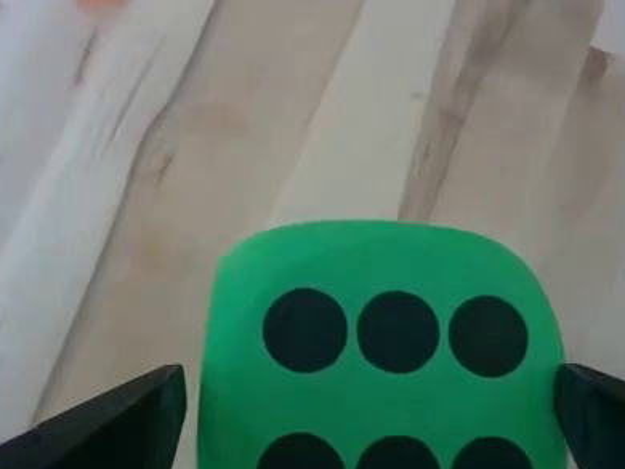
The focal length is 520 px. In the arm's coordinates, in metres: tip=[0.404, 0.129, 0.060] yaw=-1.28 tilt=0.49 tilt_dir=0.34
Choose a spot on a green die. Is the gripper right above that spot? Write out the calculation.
Green die: pixel (382, 448)
Where the gripper would land: (372, 383)
Gap right in the image ≈ 0.001 m
Gap up in the image ≈ -0.013 m
Image right, in the arm's axes = (cos(yaw), sin(yaw)) = (cos(-1.28), sin(-1.28)) = (0.287, -0.958)
Image up, in the arm's axes = (-sin(yaw), cos(yaw)) = (0.958, 0.287)
Move = gap right × image right + gap up × image up = 0.001 × (0.287, -0.958) + (-0.013) × (0.958, 0.287) = (-0.012, -0.005) m
New position = tip + move = (0.404, 0.129) + (-0.012, -0.005) = (0.392, 0.124) m
Distance to move = √((-0.012)² + (-0.005)²) = 0.013 m
Lined up (within 0.02 m)? 0.013 < 0.02, so yes
